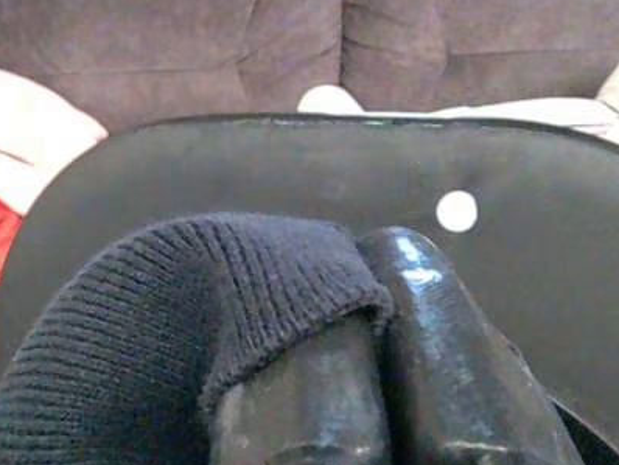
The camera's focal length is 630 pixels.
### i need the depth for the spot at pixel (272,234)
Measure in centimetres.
7.5 centimetres

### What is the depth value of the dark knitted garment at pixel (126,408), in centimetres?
7.6 centimetres

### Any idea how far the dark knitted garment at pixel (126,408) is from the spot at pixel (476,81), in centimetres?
92.8 centimetres

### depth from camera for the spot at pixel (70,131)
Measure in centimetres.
92.2 centimetres

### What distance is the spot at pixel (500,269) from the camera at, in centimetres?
33.6 centimetres

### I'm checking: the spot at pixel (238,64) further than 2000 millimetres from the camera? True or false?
false

